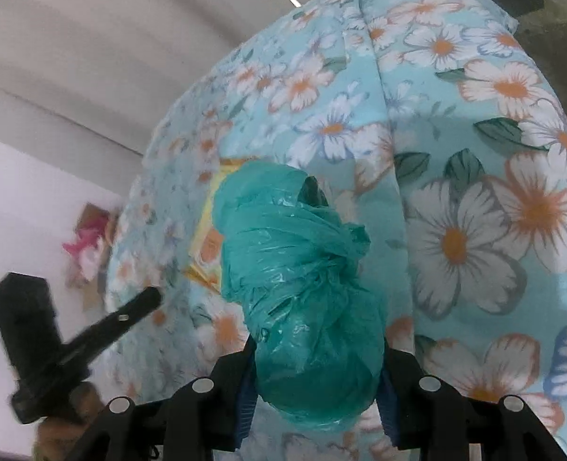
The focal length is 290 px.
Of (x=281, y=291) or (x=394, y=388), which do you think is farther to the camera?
(x=281, y=291)

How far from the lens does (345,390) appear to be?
78mm

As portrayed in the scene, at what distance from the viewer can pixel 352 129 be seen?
18.7 cm

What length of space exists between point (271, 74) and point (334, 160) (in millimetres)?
182

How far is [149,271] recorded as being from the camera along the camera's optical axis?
1.062ft

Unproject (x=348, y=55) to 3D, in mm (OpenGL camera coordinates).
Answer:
(53, 160, -223)

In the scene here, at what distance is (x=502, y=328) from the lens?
0.309ft

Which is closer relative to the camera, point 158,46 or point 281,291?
point 281,291

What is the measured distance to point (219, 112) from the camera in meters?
0.352

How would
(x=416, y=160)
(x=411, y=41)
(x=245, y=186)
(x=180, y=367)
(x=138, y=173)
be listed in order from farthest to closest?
(x=138, y=173)
(x=180, y=367)
(x=411, y=41)
(x=416, y=160)
(x=245, y=186)

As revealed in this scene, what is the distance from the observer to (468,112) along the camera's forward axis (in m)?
0.140

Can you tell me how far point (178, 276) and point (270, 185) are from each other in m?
0.201

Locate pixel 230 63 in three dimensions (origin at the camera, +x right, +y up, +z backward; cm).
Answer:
(-9.2, 27.5, -41.5)

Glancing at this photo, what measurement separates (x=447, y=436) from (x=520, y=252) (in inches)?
3.83

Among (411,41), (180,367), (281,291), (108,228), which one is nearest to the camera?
(281,291)

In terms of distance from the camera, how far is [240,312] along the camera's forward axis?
19.7 cm

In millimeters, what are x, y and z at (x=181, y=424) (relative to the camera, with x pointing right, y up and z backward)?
(-27, -47, -57)

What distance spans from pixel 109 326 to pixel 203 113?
316 millimetres

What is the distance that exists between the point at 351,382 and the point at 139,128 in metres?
1.500

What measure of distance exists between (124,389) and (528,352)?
1.371 feet

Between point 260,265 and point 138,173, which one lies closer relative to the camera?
point 260,265

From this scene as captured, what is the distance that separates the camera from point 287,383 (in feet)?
0.269

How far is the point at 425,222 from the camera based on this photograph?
138mm
